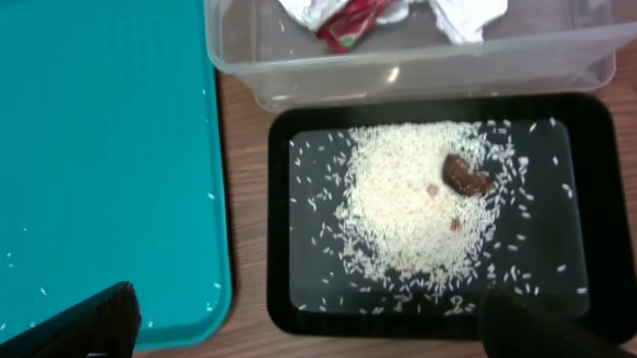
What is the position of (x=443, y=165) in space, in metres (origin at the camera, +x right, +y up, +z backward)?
(0.110, 0.012, -0.319)

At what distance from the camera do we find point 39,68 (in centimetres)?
39.1

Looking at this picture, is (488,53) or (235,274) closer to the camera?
(488,53)

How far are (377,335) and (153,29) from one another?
38.0 centimetres

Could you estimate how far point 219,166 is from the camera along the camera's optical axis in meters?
0.339

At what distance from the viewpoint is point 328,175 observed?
334mm

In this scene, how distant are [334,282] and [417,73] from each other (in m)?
0.190

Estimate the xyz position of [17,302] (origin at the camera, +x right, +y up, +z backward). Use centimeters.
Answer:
(-30.8, -12.6, -35.5)

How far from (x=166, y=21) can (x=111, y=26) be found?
67mm

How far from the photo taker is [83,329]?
72 mm

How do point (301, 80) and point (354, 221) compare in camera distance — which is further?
point (354, 221)

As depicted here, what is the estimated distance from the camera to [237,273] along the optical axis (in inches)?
13.19

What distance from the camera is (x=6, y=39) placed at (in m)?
0.402

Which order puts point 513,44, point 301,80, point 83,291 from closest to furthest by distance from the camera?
point 513,44 < point 301,80 < point 83,291

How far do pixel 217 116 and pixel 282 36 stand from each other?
0.103 meters

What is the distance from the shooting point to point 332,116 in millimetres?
334

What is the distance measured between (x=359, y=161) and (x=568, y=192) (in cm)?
17.7

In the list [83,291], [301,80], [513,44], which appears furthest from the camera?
[83,291]

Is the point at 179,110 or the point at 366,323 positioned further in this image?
the point at 179,110

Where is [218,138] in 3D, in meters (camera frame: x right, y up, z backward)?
(-0.096, 0.039, -0.341)

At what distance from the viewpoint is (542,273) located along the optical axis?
0.987 feet

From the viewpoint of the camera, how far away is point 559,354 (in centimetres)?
6.8

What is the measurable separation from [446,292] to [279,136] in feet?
0.660
